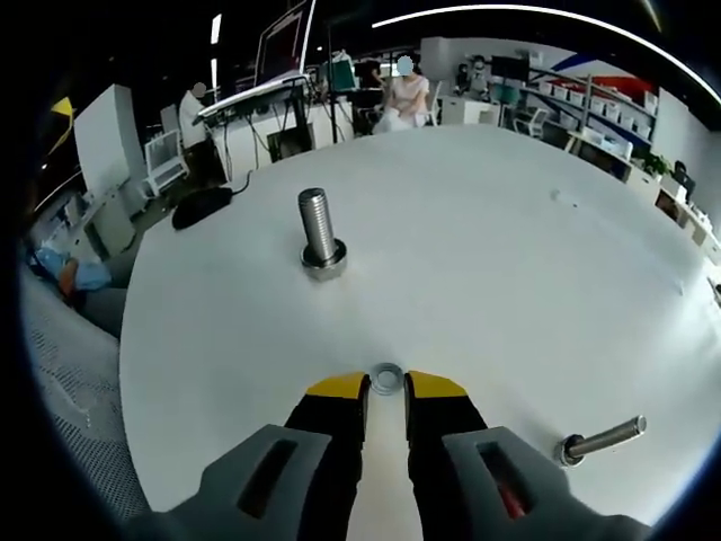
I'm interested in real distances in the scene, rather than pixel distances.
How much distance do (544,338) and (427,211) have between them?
0.571ft

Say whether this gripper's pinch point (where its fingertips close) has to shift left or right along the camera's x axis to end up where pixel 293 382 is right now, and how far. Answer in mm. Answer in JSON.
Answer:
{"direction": "left", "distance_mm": 62}

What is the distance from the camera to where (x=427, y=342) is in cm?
13.9

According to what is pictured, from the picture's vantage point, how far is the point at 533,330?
0.450ft

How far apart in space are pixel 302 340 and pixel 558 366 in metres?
0.170

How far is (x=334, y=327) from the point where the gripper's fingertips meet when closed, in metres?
0.049

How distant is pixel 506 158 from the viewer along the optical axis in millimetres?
425

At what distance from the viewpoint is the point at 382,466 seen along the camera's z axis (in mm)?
86

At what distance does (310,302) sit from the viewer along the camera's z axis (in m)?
0.164

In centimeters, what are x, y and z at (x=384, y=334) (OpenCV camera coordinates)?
(0.2, 4.2, 14.4)

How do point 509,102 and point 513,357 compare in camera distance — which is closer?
point 513,357

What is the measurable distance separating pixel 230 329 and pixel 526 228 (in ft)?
0.980

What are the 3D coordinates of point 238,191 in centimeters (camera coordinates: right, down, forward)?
(-23.9, -12.6, 33.1)

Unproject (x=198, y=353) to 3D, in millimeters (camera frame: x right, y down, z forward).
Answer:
(-134, 64, 127)

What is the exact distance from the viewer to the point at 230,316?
0.504 feet

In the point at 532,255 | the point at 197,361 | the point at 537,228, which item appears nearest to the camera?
the point at 197,361

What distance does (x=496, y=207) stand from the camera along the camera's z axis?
0.845 ft

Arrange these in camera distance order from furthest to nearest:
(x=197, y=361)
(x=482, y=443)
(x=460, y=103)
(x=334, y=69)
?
(x=460, y=103) > (x=334, y=69) > (x=197, y=361) > (x=482, y=443)

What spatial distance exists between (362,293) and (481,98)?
15.737 feet

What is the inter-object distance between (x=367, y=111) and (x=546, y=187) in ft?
8.276

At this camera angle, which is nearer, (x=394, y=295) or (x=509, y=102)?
(x=394, y=295)

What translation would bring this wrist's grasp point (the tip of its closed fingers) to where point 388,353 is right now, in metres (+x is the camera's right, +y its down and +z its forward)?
(-0.007, -0.004, 0.007)

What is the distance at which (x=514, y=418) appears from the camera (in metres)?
0.096

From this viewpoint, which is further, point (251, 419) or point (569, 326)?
point (569, 326)

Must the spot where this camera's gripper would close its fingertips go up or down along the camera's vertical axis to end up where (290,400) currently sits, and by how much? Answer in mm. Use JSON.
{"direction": "down", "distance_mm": 20}

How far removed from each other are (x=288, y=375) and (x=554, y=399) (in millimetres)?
163

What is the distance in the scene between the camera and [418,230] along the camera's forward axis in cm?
22.4
